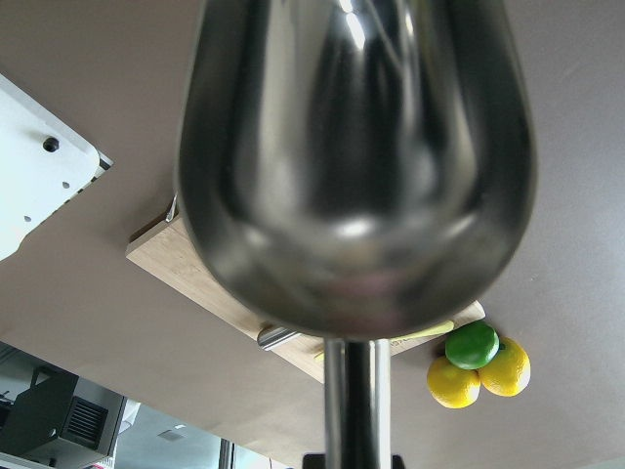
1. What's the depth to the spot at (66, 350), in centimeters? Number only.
56.4
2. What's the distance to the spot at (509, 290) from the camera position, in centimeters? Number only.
52.2
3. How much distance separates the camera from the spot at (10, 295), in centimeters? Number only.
49.1
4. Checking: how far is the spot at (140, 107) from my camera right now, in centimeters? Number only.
35.1
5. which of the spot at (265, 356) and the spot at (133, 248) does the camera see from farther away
spot at (265, 356)
